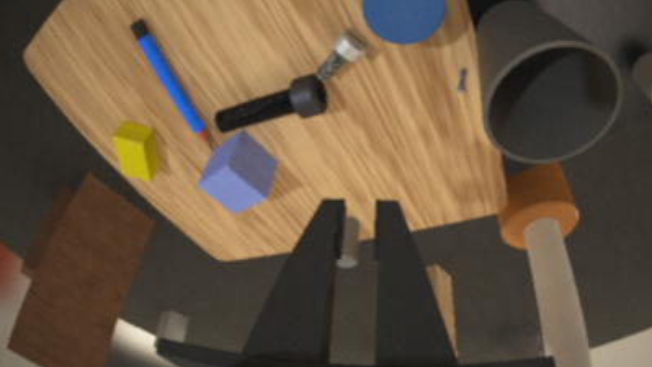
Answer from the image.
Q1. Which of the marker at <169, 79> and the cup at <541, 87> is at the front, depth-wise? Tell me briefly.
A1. I'd say the cup.

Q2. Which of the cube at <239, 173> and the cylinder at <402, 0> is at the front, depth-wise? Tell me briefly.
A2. I'd say the cylinder.

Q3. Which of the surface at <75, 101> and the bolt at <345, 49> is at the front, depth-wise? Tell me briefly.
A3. I'd say the bolt at <345, 49>.

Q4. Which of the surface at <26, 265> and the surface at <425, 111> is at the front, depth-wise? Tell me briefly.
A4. I'd say the surface at <425, 111>.

